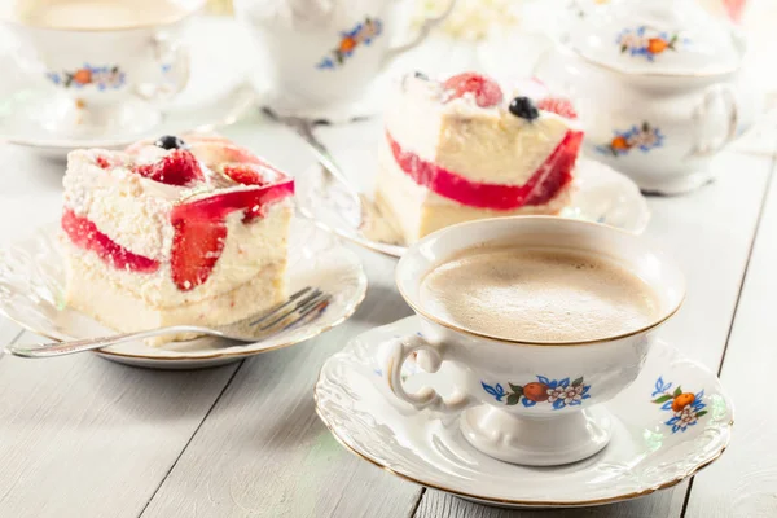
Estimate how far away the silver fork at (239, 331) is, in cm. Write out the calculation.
Edge pixels: (26, 358), (332, 296)
Real span ~ 13.5 cm
Apparent span = sqrt((332 - 26)**2 + (358 - 296)**2) = 312 px
Focal length ~ 2350 px
Distance from the camera = focal length * real span / apparent span = 2350 * 13.5 / 312 = 101.7 cm
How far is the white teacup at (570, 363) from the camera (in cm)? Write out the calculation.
Edge pixels: (396, 284), (684, 284)
Real span ~ 11.3 cm
Apparent span = 684 - 396 = 288 px
Distance from the camera = focal length * real span / apparent span = 2350 * 11.3 / 288 = 92.2 cm
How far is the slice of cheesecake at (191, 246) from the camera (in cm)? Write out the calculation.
Edge pixels: (60, 233), (289, 233)
Real span ~ 10.0 cm
Apparent span = 289 - 60 = 229 px
Distance from the camera = focal length * real span / apparent span = 2350 * 10.0 / 229 = 102.6 cm
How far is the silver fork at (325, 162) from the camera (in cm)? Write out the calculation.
Edge pixels: (261, 106), (361, 213)
Real span ~ 7.6 cm
Apparent span = sqrt((361 - 261)**2 + (213 - 106)**2) = 146 px
Distance from the camera = focal length * real span / apparent span = 2350 * 7.6 / 146 = 122.3 cm
